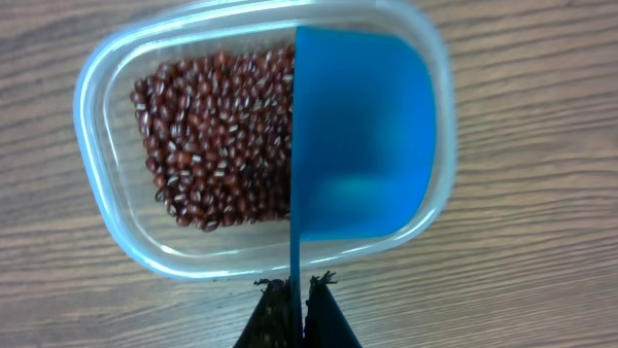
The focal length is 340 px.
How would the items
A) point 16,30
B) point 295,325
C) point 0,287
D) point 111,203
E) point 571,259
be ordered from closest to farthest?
1. point 295,325
2. point 111,203
3. point 16,30
4. point 0,287
5. point 571,259

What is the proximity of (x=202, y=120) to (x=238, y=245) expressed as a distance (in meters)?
0.097

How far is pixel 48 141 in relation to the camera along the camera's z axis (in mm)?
203

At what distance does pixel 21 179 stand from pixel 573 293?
1.323 feet

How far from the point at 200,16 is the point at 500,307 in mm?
295

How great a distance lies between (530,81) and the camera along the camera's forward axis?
0.723 feet

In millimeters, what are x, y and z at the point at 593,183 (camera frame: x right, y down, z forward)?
(207, 7, 241)

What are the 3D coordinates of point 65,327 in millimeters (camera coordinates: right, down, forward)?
(-173, 109, 233)

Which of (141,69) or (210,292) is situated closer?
(141,69)

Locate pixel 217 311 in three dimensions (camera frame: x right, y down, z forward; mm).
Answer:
(-66, 99, 239)

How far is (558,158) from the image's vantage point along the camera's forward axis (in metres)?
0.234

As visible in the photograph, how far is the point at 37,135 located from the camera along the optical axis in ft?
0.663

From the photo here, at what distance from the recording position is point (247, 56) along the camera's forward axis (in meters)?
0.173

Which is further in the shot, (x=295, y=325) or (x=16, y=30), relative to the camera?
(x=16, y=30)

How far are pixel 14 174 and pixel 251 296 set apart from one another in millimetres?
171

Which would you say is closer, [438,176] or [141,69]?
[141,69]

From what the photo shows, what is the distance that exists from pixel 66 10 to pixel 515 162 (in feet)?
0.977

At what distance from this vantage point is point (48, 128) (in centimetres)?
20.2

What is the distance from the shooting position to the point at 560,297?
0.261 metres

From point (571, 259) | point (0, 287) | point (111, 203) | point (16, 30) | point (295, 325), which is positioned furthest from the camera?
point (571, 259)

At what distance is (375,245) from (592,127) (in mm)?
172

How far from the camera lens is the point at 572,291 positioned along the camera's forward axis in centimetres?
26.0

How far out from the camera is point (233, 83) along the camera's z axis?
16.9cm
